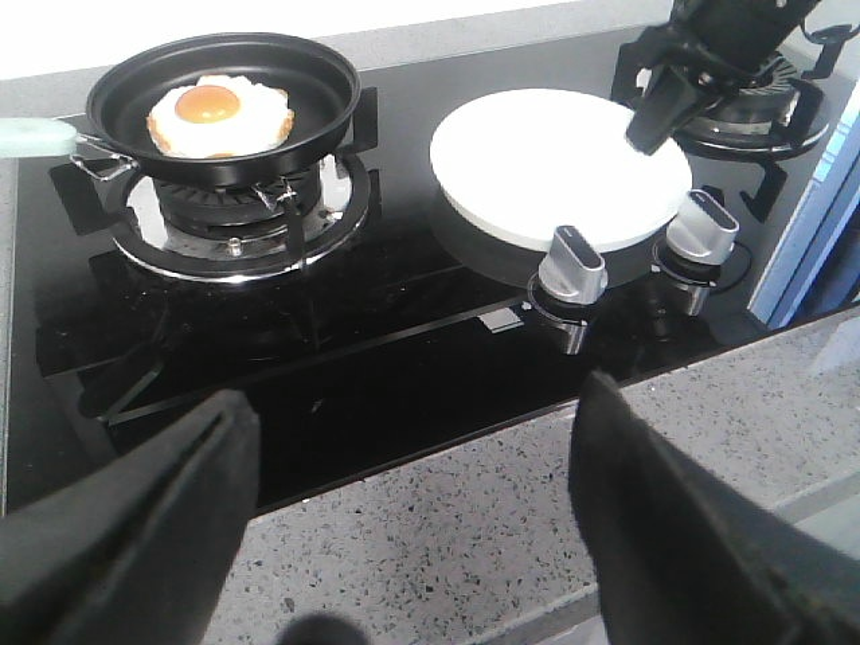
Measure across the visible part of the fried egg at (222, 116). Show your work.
Actual span ≈ 9.0 cm
Edges: (148, 116), (293, 116)
Apparent span = 293 - 148 = 145 px
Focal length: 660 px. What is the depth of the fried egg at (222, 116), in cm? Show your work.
Distance = focal length × actual span / apparent span = 660 × 9.0 / 145 = 41.0 cm
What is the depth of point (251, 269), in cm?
40.6
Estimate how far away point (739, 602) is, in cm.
7.0
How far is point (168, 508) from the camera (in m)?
0.081
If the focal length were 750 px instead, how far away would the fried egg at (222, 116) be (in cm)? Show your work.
Distance = focal length × actual span / apparent span = 750 × 9.0 / 145 = 46.6 cm
